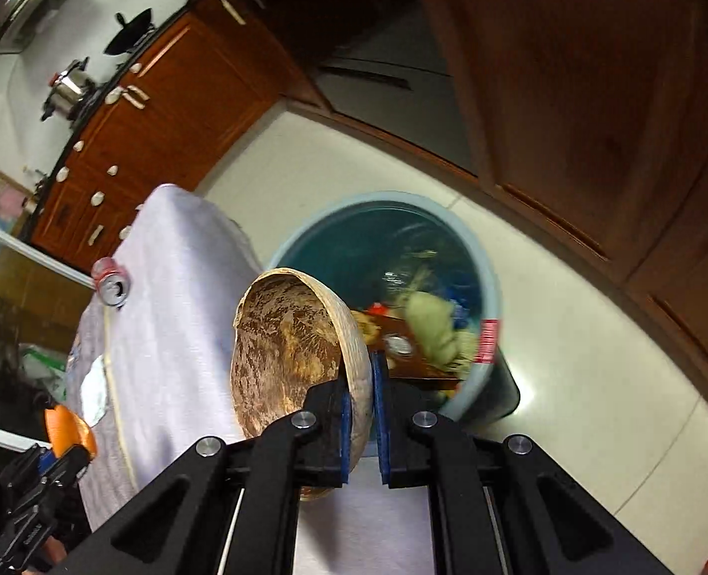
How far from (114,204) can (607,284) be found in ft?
5.789

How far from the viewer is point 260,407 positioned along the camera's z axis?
15.1cm

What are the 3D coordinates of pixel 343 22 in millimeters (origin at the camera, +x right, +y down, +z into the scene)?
(-24, -490, 409)

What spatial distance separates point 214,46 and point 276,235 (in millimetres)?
891

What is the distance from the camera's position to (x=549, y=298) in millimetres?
552

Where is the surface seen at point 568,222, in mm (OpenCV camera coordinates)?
(380, -116, 440)

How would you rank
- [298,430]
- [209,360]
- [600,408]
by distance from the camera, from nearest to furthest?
1. [298,430]
2. [209,360]
3. [600,408]

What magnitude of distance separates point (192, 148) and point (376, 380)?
1443 millimetres

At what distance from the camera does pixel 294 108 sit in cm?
129.0

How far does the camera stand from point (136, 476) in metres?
0.242

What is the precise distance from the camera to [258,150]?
128.3 centimetres

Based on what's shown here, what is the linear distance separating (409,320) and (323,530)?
21.5 centimetres

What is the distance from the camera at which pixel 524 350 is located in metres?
0.547

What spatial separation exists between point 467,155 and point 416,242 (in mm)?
370

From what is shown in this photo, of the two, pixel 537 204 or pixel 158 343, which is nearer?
pixel 158 343

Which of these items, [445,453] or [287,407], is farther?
[287,407]

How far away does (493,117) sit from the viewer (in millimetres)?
385

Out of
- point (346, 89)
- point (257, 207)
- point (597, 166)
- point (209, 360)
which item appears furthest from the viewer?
point (257, 207)

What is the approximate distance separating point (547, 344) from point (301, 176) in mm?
943

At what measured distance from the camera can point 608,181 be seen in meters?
0.281

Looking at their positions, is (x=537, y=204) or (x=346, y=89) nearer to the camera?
(x=537, y=204)

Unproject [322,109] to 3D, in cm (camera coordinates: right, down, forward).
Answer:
(-11.6, -62.4, 94.7)

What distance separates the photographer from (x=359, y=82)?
1.986ft
